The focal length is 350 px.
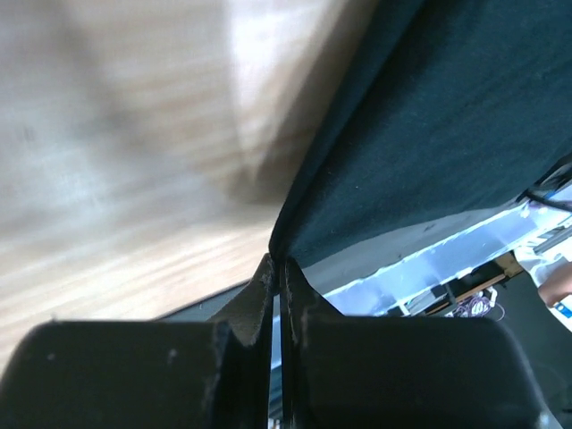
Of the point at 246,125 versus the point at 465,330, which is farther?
the point at 246,125

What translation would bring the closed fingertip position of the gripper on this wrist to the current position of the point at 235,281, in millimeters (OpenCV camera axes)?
(-29, 23, 72)

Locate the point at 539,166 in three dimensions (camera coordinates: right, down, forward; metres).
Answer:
(0.210, -0.041, 0.288)

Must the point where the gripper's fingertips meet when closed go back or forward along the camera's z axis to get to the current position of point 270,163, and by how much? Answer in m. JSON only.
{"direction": "back", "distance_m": 0.018}

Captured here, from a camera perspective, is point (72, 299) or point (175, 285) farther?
point (175, 285)

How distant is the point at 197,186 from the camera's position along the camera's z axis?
0.404 ft

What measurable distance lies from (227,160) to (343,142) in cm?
4.3

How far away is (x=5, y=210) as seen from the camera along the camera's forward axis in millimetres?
95

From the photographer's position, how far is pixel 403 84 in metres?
0.115

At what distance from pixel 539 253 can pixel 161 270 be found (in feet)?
4.819

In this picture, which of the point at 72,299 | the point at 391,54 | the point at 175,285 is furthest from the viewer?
the point at 175,285

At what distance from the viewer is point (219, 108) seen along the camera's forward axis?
9.8cm

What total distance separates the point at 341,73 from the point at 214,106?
41 mm

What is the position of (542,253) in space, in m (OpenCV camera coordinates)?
(0.929, 0.134, 1.259)

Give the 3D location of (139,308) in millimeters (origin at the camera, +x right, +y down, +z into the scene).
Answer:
(-80, 50, 190)

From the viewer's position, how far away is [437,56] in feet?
0.363

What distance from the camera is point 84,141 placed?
88 millimetres

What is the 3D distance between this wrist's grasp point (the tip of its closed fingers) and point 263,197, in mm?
27

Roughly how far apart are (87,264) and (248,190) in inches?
2.67

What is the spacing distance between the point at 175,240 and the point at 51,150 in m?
0.068

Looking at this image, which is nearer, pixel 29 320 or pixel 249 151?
pixel 249 151

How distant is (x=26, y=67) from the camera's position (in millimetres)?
68

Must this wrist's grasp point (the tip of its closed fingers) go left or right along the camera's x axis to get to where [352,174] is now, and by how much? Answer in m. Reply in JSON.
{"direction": "right", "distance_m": 0.030}

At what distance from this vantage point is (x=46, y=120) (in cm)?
7.8

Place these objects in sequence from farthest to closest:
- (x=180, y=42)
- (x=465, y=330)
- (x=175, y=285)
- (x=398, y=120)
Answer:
(x=175, y=285), (x=398, y=120), (x=180, y=42), (x=465, y=330)

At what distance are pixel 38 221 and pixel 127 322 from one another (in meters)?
0.091

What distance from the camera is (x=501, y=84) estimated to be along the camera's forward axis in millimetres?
145
